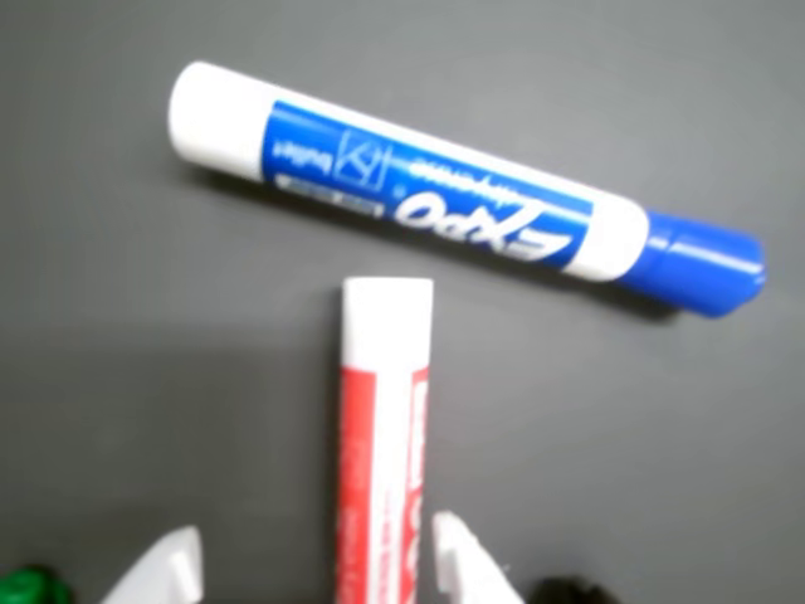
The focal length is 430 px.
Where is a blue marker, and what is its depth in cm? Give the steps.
Location: (458, 189)
Edge pixels: (169, 103), (758, 291)
Size in the image = sqrt((758 - 169)^2 + (291 - 103)^2) = 618 px
Actual size ≈ 12.3 cm
Depth = focal length * actual size / size in the image = 430 * 12.3 / 618 = 8.6 cm
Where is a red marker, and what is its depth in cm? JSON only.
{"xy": [381, 436], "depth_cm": 8.4}
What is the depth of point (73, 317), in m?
0.109
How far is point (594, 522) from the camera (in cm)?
11.4
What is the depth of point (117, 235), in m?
0.108
